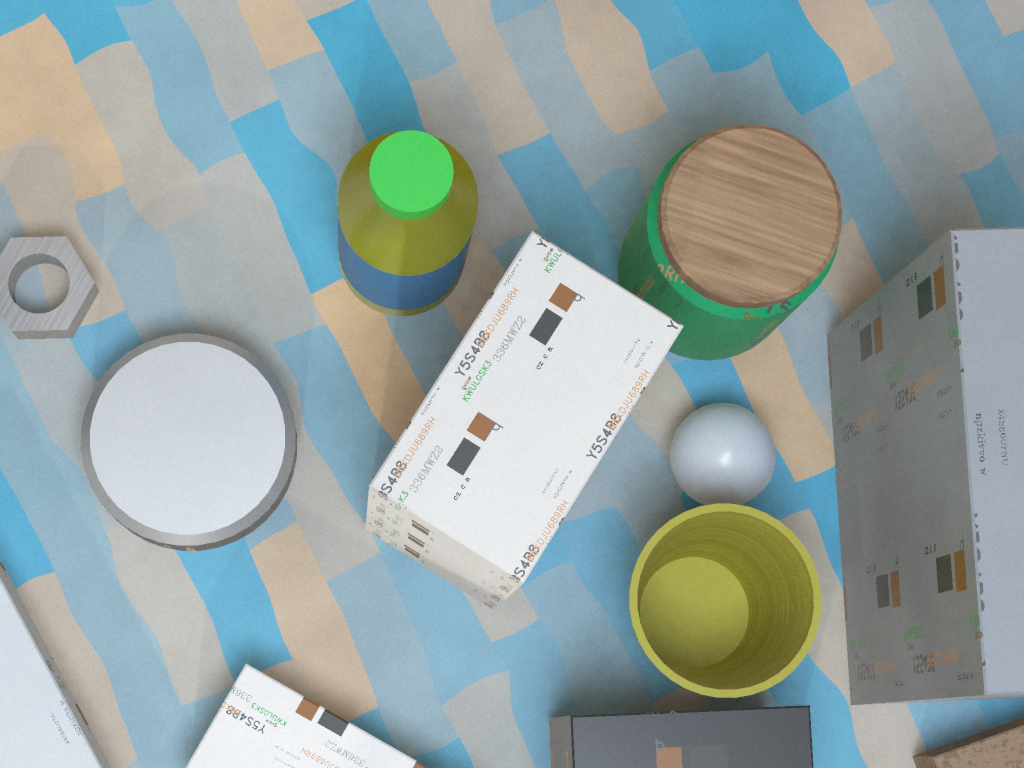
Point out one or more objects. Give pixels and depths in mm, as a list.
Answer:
- ball (722, 455): 960 mm
- can (189, 442): 954 mm

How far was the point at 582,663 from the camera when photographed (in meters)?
0.987

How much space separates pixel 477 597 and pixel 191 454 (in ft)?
0.423

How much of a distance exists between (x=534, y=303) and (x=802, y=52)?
0.257 metres

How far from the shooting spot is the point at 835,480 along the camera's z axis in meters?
1.005

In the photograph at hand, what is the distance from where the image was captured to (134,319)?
0.995m

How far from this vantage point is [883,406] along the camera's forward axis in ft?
2.995

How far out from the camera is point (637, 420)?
1.003 metres

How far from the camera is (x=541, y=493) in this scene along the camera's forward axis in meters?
0.824

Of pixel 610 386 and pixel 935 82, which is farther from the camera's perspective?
pixel 935 82

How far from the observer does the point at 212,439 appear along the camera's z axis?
955mm

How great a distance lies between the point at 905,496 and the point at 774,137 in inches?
5.56

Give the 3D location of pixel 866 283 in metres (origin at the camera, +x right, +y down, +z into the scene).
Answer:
(0.150, -0.042, 1.019)

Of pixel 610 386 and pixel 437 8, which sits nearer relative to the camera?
pixel 610 386

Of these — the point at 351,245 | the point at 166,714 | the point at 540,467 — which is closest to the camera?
the point at 540,467

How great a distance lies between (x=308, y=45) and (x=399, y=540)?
0.220m

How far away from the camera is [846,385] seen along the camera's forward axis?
97.7 centimetres

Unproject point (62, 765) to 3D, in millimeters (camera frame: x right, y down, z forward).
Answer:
(-173, 147, 929)
